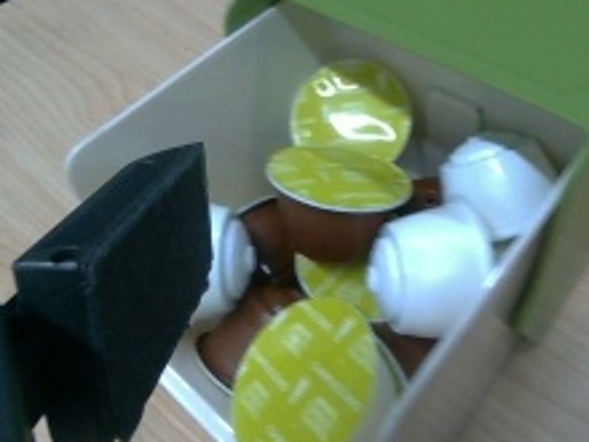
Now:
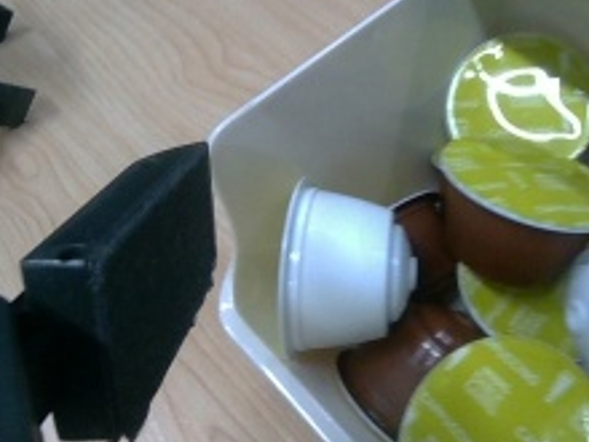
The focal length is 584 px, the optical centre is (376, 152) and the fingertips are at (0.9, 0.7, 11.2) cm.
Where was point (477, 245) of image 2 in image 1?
[300, 231]
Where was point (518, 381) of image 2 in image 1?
[317, 329]
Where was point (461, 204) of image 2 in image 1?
[282, 199]
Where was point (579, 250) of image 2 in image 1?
[377, 227]
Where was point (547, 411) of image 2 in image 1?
[334, 347]
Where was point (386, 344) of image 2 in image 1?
[231, 319]
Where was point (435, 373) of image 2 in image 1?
[262, 334]
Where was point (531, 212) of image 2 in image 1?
[329, 199]
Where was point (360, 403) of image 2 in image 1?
[213, 371]
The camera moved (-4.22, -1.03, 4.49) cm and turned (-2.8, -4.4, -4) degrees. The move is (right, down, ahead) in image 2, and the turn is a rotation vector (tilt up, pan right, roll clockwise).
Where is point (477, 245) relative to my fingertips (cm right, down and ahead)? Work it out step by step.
In image 1: (300, 231)
Lens distortion: small
Corrected for the turn = (300, 231) rotated by (2.8, 4.4, 4) degrees = (341, 198)
Shift in x = 341 − 477 = -136 px
Pixels from centre = 341 − 376 = -35 px
Depth = (focal length × move right − pixels from centre × move ahead) ÷ shift = (584 × (-4.22) − (-35) × 4.49) ÷ (-136) = (-2464.48 − (-157.15)) ÷ (-136) = -2307.33 ÷ (-136) = 17.0 cm
Right of the camera = (x − centre x) × depth ÷ focal length = (477 − 376) × 17.0 ÷ 584 = 2.9 cm
Down from the camera = (y − centre y) × depth ÷ focal length = (245 − 152) × 17.0 ÷ 584 = 2.7 cm
Offset = (right, down, depth) − fingertips = (2.9, 2.7, 17.0) − (0.9, 0.7, 11.2) = (2.0, 2.0, 5.8) cm
Between the fingers? no
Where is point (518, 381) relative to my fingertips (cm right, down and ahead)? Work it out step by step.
In image 1: (317, 329)
Lens distortion: small
Corrected for the turn = (317, 329) rotated by (2.8, 4.4, 4) degrees = (352, 295)
Shift in x = 352 − 518 = -166 px
Pixels from centre = 352 − 376 = -24 px
Depth = (focal length × move right − pixels from centre × move ahead) ÷ shift = (584 × (-4.22) − (-24) × 4.49) ÷ (-166) = (-2464.48 − (-107.76)) ÷ (-166) = -2356.72 ÷ (-166) = 14.2 cm
Right of the camera = (x − centre x) × depth ÷ focal length = (518 − 376) × 14.2 ÷ 584 = 3.5 cm
Down from the camera = (y − centre y) × depth ÷ focal length = (381 − 152) × 14.2 ÷ 584 = 5.6 cm
Offset = (right, down, depth) − fingertips = (3.5, 5.6, 14.2) − (0.9, 0.7, 11.2) = (2.6, 4.9, 3.0) cm
Between the fingers? no
